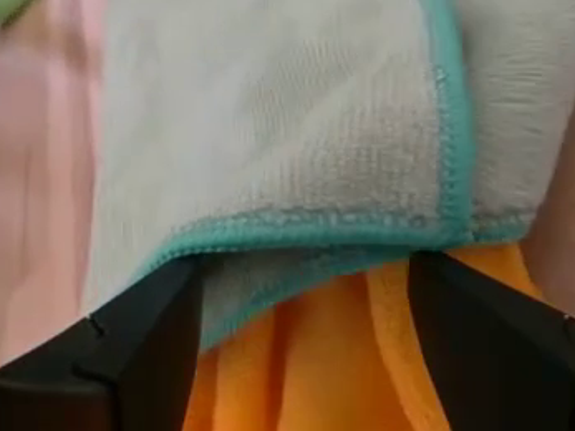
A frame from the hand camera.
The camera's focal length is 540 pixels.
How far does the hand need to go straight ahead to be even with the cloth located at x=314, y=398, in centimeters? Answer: 1.1 centimeters from the fingertips.
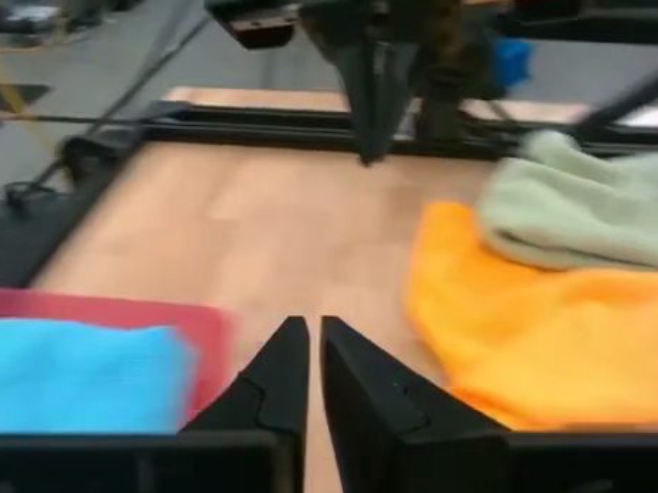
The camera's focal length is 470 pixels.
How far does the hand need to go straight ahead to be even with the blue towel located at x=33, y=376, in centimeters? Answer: 8.2 centimeters from the fingertips.
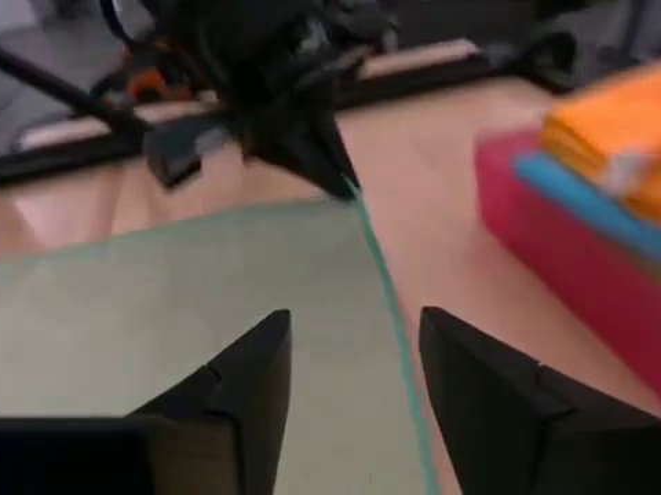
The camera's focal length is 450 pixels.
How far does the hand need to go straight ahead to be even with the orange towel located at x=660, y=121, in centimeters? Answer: 15.6 centimeters from the fingertips.
